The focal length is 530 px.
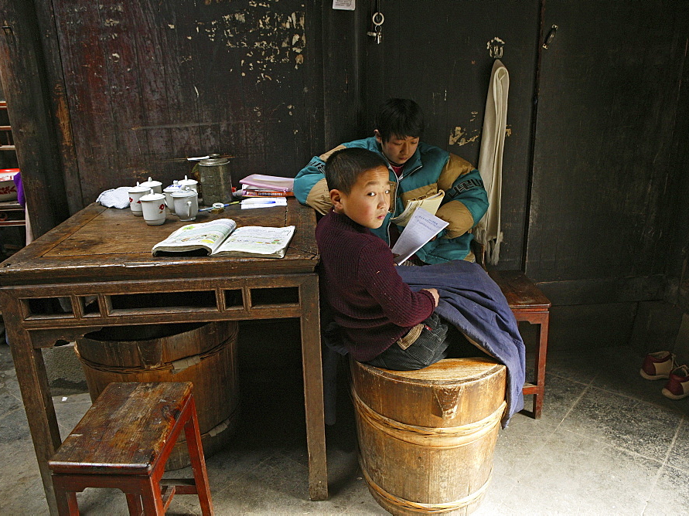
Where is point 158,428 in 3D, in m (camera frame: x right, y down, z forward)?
(-0.59, 0.54, 1.70)

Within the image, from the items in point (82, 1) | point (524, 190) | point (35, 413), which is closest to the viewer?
point (35, 413)

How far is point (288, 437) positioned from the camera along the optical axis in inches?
107

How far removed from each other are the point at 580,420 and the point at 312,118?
2174 millimetres

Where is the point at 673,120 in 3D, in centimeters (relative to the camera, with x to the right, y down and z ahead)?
(198, -83, 317)

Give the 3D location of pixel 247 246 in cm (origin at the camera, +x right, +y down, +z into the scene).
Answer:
(-36, -4, 198)

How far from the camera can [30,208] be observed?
2.97 meters

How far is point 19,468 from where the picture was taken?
2.52 meters

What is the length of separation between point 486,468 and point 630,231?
6.63ft

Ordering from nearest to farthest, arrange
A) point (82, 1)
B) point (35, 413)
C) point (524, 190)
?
1. point (35, 413)
2. point (82, 1)
3. point (524, 190)

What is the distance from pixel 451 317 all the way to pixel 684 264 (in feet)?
7.09

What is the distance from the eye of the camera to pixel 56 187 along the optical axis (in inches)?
117

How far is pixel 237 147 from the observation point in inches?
117

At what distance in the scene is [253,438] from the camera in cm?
271

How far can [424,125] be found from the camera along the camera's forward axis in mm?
2494

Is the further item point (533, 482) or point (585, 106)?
point (585, 106)

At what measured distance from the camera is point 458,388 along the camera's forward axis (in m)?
1.91

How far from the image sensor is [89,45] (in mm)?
2767

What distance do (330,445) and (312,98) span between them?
184 cm

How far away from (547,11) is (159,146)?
89.0 inches

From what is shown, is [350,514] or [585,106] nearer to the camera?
[350,514]

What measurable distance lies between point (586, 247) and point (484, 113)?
1113 millimetres

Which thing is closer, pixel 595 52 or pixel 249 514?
pixel 249 514
